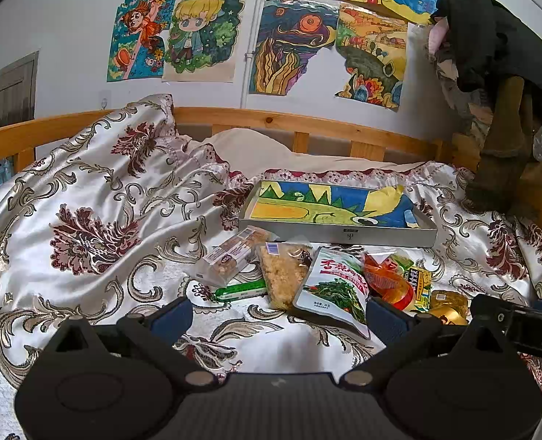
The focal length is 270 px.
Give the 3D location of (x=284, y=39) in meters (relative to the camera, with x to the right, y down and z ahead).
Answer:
(0.040, -0.597, 0.749)

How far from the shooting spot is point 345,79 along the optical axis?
2.606 feet

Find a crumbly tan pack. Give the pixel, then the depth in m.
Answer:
[283,276], 0.317 m

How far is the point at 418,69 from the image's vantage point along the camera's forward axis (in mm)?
756

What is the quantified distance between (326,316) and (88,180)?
401 mm

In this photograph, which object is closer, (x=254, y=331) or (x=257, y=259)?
(x=254, y=331)

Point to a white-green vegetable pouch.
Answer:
[335, 286]

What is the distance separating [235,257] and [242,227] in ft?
0.382

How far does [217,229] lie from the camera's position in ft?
1.464

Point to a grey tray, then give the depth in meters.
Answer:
(335,233), 0.424 meters

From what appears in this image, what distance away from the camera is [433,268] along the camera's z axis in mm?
379

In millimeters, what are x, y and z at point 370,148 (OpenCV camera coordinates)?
(320, -237, 818)

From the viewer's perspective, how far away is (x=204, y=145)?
64.9 cm

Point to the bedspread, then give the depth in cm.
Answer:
[94,214], 35.2 cm

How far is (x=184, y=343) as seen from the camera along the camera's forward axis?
0.212 metres

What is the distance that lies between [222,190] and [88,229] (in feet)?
1.094

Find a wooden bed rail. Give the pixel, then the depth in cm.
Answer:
(313, 126), 80.2 cm

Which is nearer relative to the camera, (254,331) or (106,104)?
(254,331)

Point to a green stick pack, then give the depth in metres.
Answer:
(240, 291), 0.305 metres

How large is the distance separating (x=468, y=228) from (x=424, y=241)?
0.616ft

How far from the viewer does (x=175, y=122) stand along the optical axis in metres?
0.730

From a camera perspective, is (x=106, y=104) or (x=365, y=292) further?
(x=106, y=104)

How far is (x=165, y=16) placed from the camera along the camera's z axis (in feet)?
2.315
